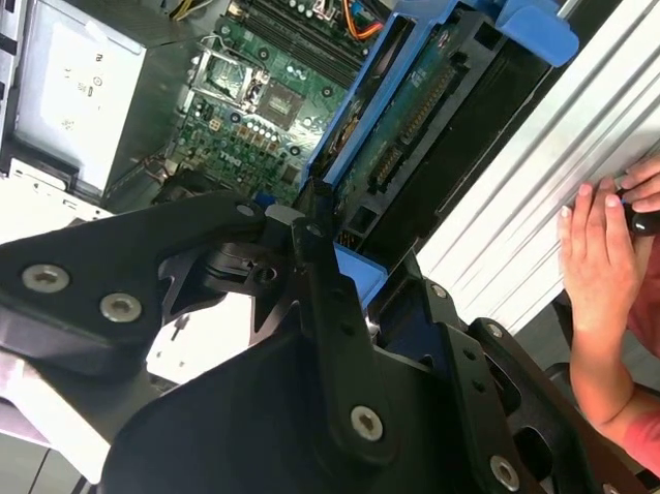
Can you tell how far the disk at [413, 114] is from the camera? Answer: Seen from the camera, the disk at [413, 114] lies at a depth of 115 millimetres.
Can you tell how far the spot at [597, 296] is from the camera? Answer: Seen from the camera, the spot at [597, 296] lies at a depth of 506 millimetres.
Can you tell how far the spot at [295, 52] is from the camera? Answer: Seen from the camera, the spot at [295, 52] lies at a depth of 415 millimetres.
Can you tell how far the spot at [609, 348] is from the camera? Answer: Seen from the camera, the spot at [609, 348] lies at a depth of 552 millimetres.
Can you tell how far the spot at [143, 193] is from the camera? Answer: Seen from the camera, the spot at [143, 193] lies at a depth of 415 millimetres.
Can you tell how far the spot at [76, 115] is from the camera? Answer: Seen from the camera, the spot at [76, 115] lies at a depth of 320 millimetres.
